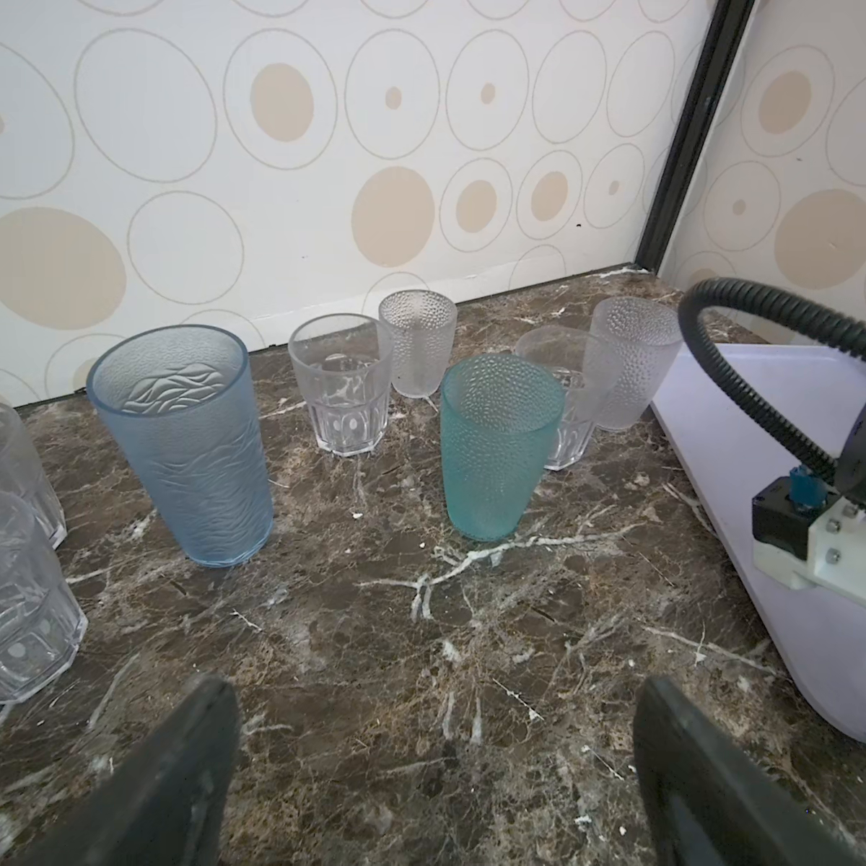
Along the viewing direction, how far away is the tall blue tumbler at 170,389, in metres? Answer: 0.31
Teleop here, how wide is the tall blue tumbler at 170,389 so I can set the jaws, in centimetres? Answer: 7
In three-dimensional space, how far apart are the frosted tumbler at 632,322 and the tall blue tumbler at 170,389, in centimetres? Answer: 38
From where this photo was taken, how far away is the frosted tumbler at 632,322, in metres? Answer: 0.44
